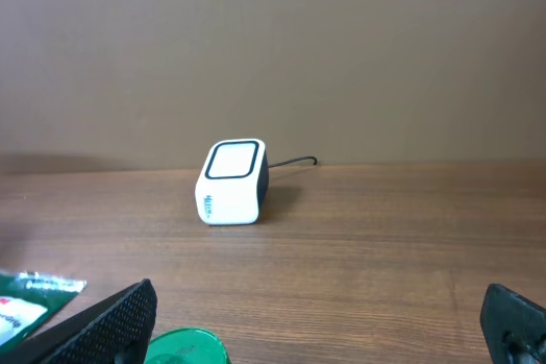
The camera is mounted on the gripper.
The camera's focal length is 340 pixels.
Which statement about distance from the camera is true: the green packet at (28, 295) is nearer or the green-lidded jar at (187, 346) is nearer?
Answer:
the green-lidded jar is nearer
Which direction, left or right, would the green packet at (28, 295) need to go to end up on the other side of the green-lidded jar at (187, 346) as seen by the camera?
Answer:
right
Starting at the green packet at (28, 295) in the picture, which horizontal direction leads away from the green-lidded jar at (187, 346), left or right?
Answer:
left
